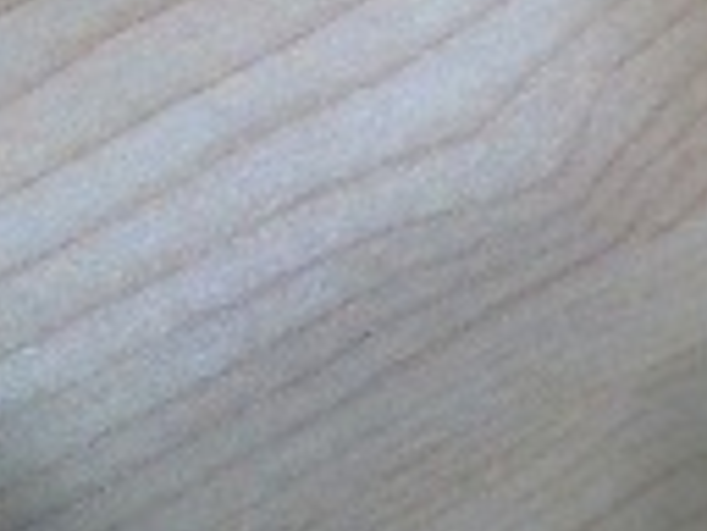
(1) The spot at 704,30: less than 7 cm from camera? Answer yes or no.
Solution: no
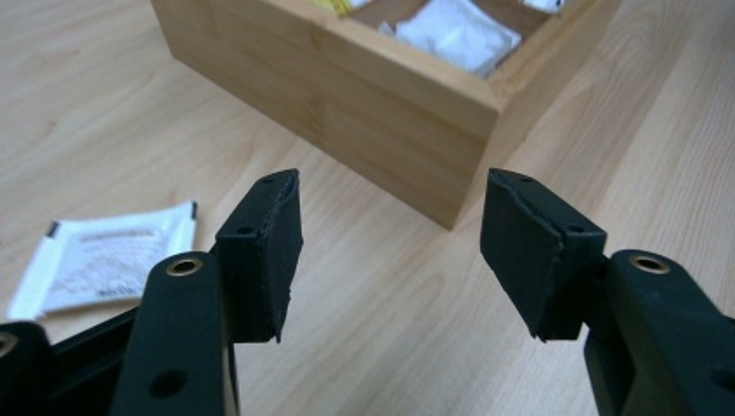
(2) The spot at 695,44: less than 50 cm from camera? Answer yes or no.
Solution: yes
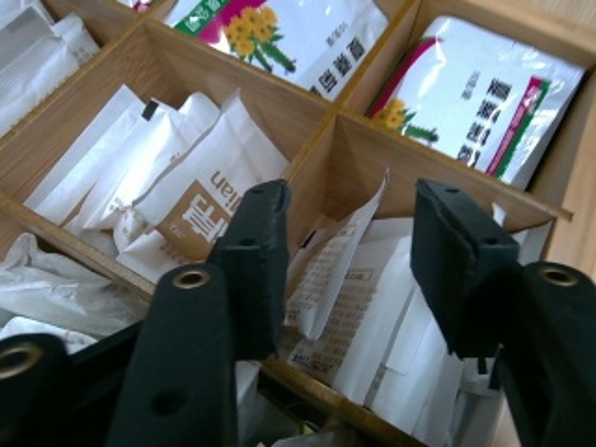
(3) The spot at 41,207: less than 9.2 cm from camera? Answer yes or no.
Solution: no
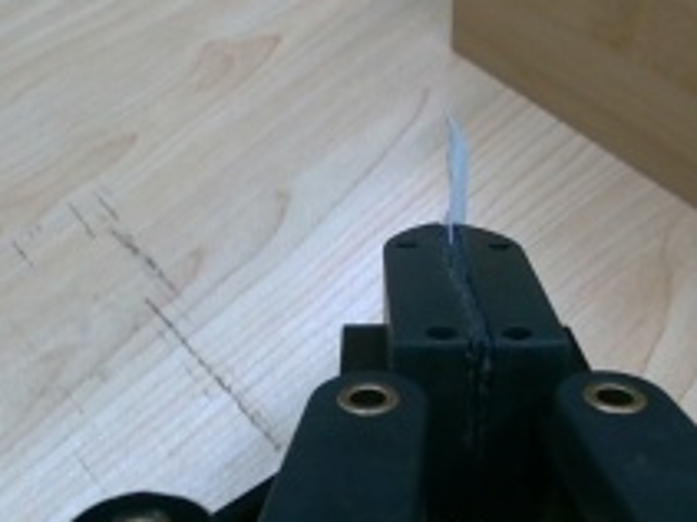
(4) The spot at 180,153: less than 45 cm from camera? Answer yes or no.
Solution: yes
